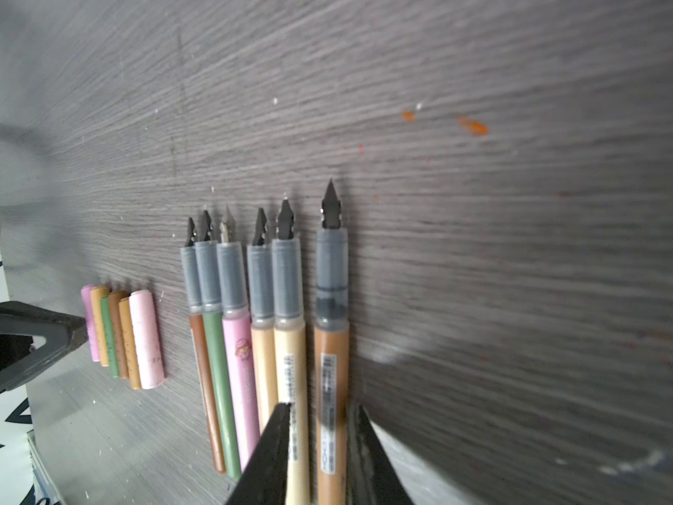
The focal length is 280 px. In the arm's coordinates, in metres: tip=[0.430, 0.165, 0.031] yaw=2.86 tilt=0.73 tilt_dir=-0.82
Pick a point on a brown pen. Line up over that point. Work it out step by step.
Brown pen: pixel (187, 251)
Going straight down, the gripper lands at: (327, 407)
Gap right in the picture ≈ -0.075 m
Gap up in the picture ≈ 0.048 m
Picture right, in the arm's axes = (cos(yaw), sin(yaw)) = (cos(2.86), sin(2.86)) = (-0.961, 0.278)
Picture up, in the arm's axes = (-sin(yaw), cos(yaw)) = (-0.278, -0.961)
Move = gap right × picture right + gap up × picture up = -0.075 × (-0.961, 0.278) + 0.048 × (-0.278, -0.961) = (0.059, -0.067) m
Target = tip + move = (0.430, 0.165) + (0.059, -0.067) = (0.489, 0.098) m
Length of the move = √(0.059² + (-0.067)²) = 0.089 m
Lined up before moving (within 0.02 m)? 0.089 ≥ 0.02, so no
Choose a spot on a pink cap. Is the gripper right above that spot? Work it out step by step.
Pink cap: pixel (142, 307)
Going straight down, the gripper lands at: (327, 407)
Gap right in the picture ≈ -0.135 m
Gap up in the picture ≈ 0.012 m
Picture right, in the arm's axes = (cos(yaw), sin(yaw)) = (cos(2.86), sin(2.86)) = (-0.961, 0.278)
Picture up, in the arm's axes = (-sin(yaw), cos(yaw)) = (-0.278, -0.961)
Move = gap right × picture right + gap up × picture up = -0.135 × (-0.961, 0.278) + 0.012 × (-0.278, -0.961) = (0.126, -0.049) m
Target = tip + move = (0.430, 0.165) + (0.126, -0.049) = (0.556, 0.116) m
Length of the move = √(0.126² + (-0.049)²) = 0.135 m
Lined up (within 0.02 m)? 0.135 ≥ 0.02, so no
